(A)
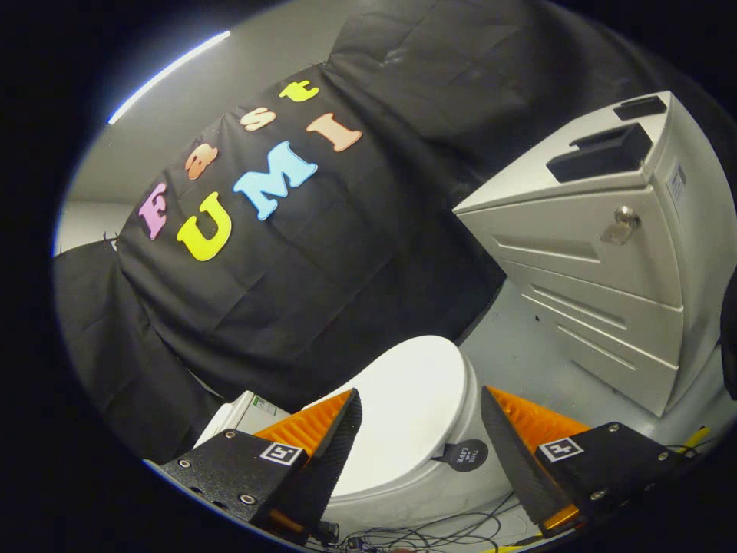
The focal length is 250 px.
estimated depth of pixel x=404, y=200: 113.3 centimeters
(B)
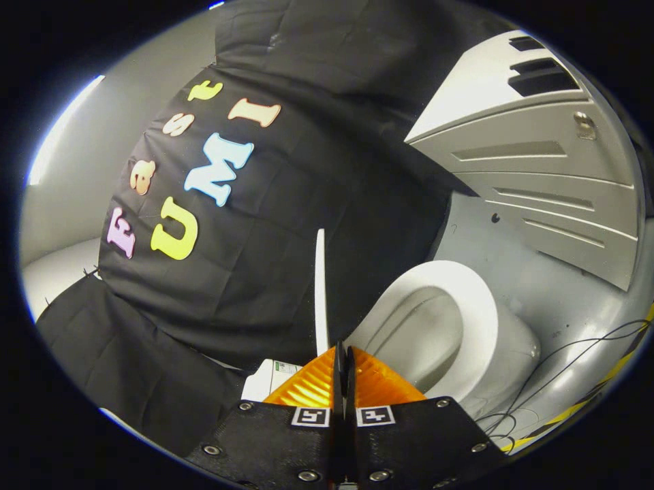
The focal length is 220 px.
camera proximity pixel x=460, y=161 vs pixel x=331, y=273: Pixel x=460, y=161
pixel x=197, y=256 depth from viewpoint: 98.9 centimeters
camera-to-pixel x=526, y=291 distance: 52.9 centimeters
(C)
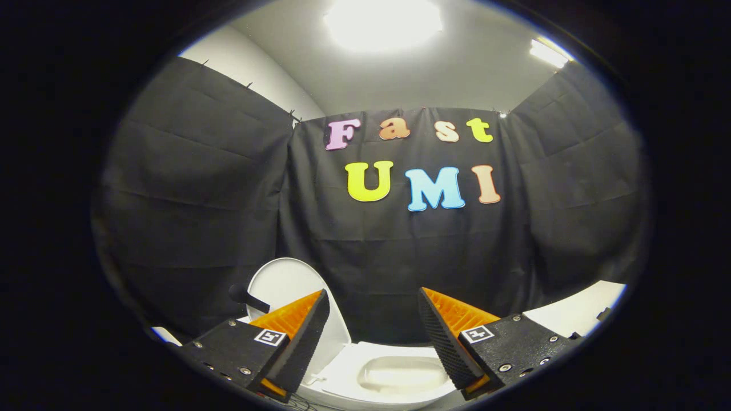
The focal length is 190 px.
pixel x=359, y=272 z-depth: 108.7 centimeters
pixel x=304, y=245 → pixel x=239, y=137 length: 92.6 centimeters
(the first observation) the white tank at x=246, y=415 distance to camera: 48.1 centimeters
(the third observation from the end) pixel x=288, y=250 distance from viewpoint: 107.8 centimeters
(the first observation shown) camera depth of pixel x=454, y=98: 70.3 centimeters
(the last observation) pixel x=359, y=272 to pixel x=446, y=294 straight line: 58.0 centimeters
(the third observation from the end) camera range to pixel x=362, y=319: 113.1 centimeters
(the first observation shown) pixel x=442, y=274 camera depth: 118.1 centimeters
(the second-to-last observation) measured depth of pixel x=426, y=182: 117.8 centimeters
